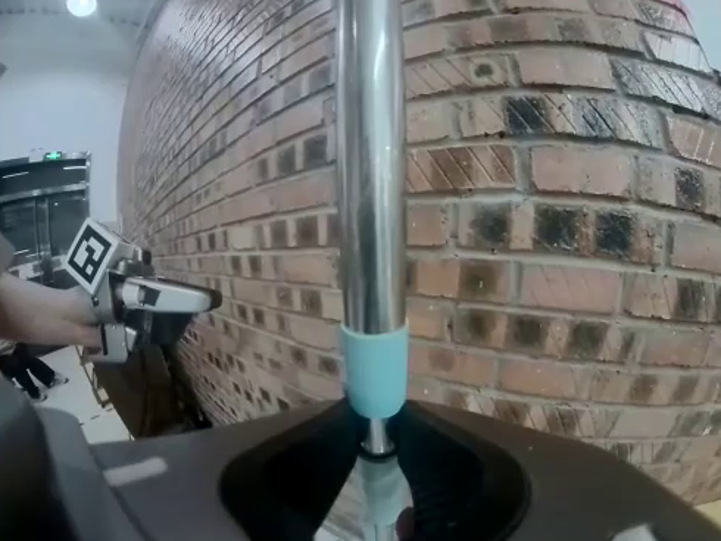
need width of the teal collar at (370, 372)

Approx. 2.5 cm.

Which is the more faraway one, the teal collar at (370, 372) or the mop at (370, 144)?

The teal collar.

